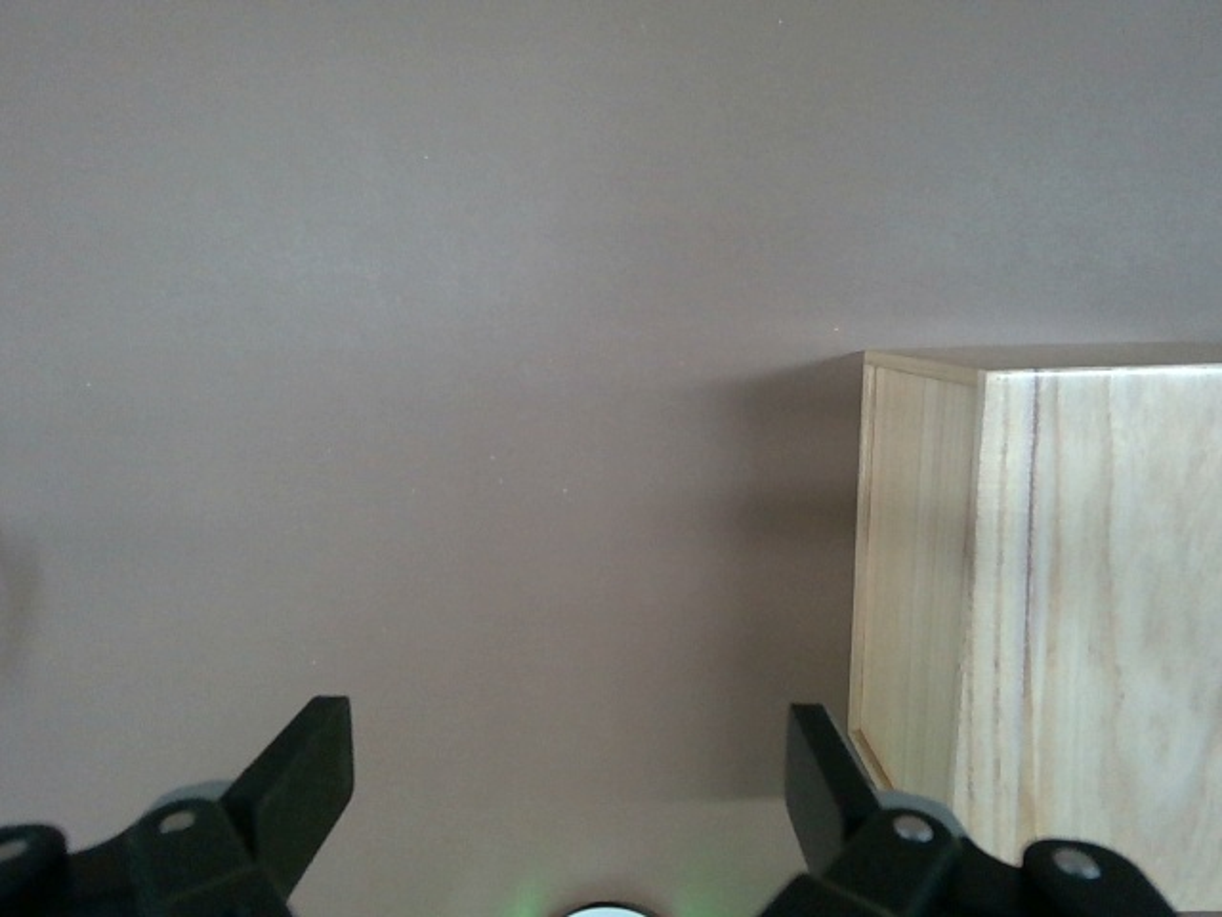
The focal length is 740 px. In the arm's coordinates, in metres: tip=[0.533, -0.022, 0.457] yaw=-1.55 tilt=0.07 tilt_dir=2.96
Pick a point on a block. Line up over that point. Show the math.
Block: pixel (1037, 686)
Going straight down, the gripper lands at: (613, 452)
Gap right in the picture ≈ 0.252 m
Gap up in the picture ≈ -0.114 m
Picture right, in the arm's axes = (cos(yaw), sin(yaw)) = (cos(-1.55), sin(-1.55)) = (0.021, -1.000)
Picture up, in the arm's axes = (-sin(yaw), cos(yaw)) = (1.000, 0.021)
Move = gap right · picture right + gap up · picture up = 0.252 · (0.021, -1.000) + (-0.114) · (1.000, 0.021) = (-0.109, -0.254) m
New position = tip + move = (0.533, -0.022) + (-0.109, -0.254) = (0.424, -0.276) m
Distance to move = √((-0.109)² + (-0.254)²) = 0.276 m
Already lined up (within 0.02 m)? 0.276 ≥ 0.02, so no
